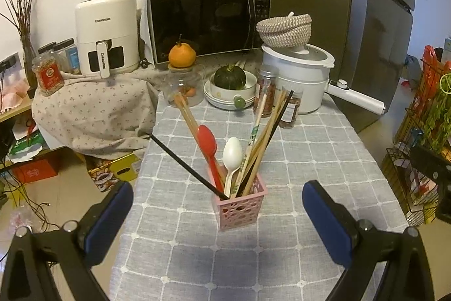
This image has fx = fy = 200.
**Question:** Compared with the green squash, does the red spoon at <206, 139> have more room between it and the photo's top edge?
**Answer:** yes

**Question:** With image rows numbered from the top starting at zero, is the row number of the green squash larger than that of the red spoon at <206, 139>?
**Answer:** no

**Question:** When rendering a z-buffer whose values increase with distance from the camera, which has the smaller value, the green squash or the white spoon at <232, 155>?
**Answer:** the white spoon

